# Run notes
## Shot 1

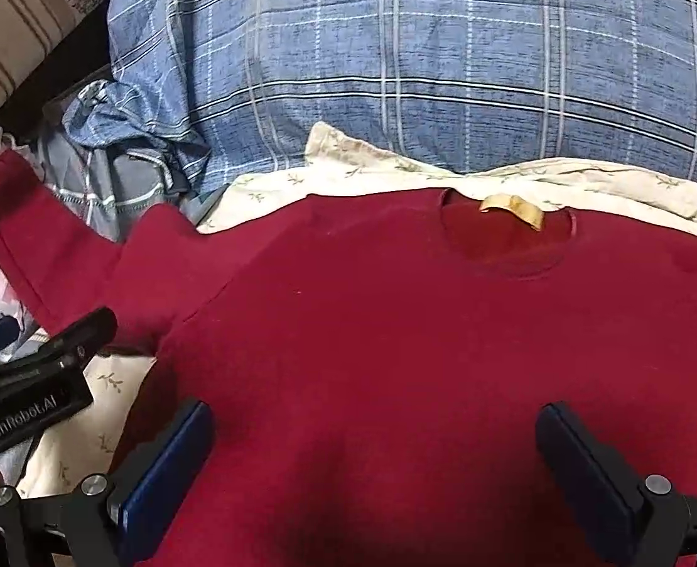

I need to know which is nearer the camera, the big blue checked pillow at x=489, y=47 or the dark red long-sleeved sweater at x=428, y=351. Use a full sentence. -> Weighing the big blue checked pillow at x=489, y=47 against the dark red long-sleeved sweater at x=428, y=351 for camera distance, the nearer is the dark red long-sleeved sweater.
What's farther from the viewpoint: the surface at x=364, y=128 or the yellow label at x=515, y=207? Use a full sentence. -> In terms of distance to the camera, between the surface at x=364, y=128 and the yellow label at x=515, y=207 the larger belongs to the surface at x=364, y=128.
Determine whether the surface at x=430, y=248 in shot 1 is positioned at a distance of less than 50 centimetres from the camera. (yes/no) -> Yes
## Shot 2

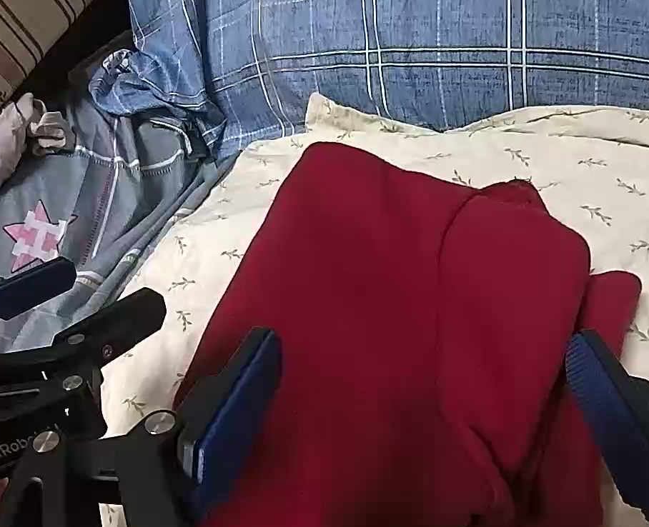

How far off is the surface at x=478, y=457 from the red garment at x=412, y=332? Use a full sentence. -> Between the red garment at x=412, y=332 and the surface at x=478, y=457, the distance is 6.9 centimetres.
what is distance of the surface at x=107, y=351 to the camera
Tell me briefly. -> The surface at x=107, y=351 sits 14.8 centimetres from the camera.
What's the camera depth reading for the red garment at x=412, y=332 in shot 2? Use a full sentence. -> The red garment at x=412, y=332 in shot 2 lies at roughly 19.7 centimetres from the camera.
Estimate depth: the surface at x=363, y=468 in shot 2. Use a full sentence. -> The surface at x=363, y=468 in shot 2 has a depth from the camera of 15.4 centimetres.
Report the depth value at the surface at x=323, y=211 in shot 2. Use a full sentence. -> Looking through the camera, the surface at x=323, y=211 in shot 2 is about 25.2 centimetres away.
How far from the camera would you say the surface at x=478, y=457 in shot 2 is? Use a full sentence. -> Looking through the camera, the surface at x=478, y=457 in shot 2 is about 14.4 centimetres away.
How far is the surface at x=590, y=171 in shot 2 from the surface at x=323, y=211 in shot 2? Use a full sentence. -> The Euclidean distance from the surface at x=590, y=171 in shot 2 to the surface at x=323, y=211 in shot 2 measures 23.2 centimetres.
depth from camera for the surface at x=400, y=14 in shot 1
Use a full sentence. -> The surface at x=400, y=14 in shot 1 sits 29.9 centimetres from the camera.
